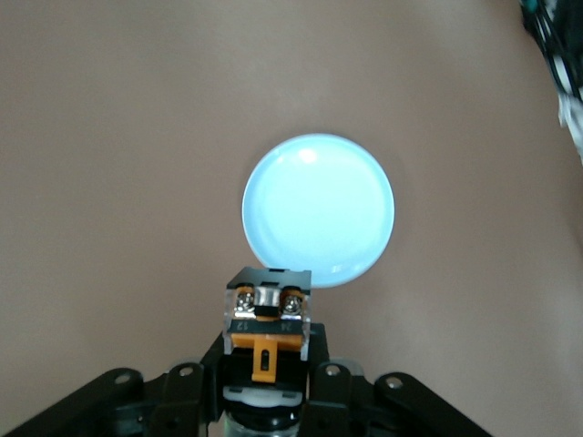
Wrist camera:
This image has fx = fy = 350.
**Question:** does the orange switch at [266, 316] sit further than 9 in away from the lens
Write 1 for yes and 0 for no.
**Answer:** 0

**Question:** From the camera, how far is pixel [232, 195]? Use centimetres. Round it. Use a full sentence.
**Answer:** Pixel [232, 195] sits 45 cm from the camera.

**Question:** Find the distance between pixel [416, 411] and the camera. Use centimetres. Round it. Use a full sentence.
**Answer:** The distance from the camera to pixel [416, 411] is 10 cm.

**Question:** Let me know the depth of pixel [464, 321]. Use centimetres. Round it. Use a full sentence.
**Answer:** Along the camera's viewing axis, pixel [464, 321] is 47 cm out.

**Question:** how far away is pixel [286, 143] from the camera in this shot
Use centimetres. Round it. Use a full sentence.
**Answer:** The z-distance from the camera to pixel [286, 143] is 43 cm.

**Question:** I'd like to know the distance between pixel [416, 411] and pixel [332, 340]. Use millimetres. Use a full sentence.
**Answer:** The real-world distance between pixel [416, 411] and pixel [332, 340] is approximately 395 mm.

